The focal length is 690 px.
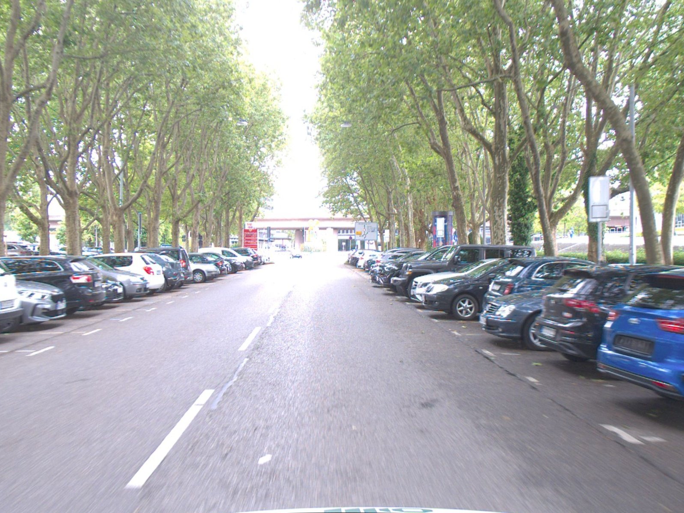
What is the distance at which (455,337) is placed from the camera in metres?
13.0

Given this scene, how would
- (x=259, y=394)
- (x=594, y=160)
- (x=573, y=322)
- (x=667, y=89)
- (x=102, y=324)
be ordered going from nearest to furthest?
(x=259, y=394) → (x=573, y=322) → (x=102, y=324) → (x=667, y=89) → (x=594, y=160)

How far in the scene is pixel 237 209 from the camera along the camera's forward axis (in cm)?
7971

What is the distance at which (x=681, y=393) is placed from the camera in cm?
622

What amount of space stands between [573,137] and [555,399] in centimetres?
4918

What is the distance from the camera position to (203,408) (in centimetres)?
686

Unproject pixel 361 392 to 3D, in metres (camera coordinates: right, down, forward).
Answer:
(0.23, 1.46, 7.82)

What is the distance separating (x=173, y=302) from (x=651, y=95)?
85.7 feet

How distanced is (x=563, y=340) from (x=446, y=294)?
727cm

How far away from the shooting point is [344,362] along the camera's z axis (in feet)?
32.6

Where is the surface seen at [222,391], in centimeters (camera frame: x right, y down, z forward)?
(-133, 143, 768)

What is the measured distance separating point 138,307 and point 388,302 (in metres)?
7.46

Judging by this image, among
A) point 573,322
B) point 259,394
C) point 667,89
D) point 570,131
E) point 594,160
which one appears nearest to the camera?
point 259,394

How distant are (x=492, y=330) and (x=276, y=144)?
209 ft

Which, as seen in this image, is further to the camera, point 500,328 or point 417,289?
point 417,289

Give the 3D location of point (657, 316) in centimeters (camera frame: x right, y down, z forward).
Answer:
(303, 54, 664)

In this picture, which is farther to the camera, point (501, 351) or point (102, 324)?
point (102, 324)

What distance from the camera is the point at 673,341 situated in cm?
633

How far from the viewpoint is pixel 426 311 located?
723 inches

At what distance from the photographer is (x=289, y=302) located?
20.6 metres

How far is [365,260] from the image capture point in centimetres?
5152

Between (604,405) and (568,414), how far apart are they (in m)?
0.62

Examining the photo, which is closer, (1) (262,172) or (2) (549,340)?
(2) (549,340)
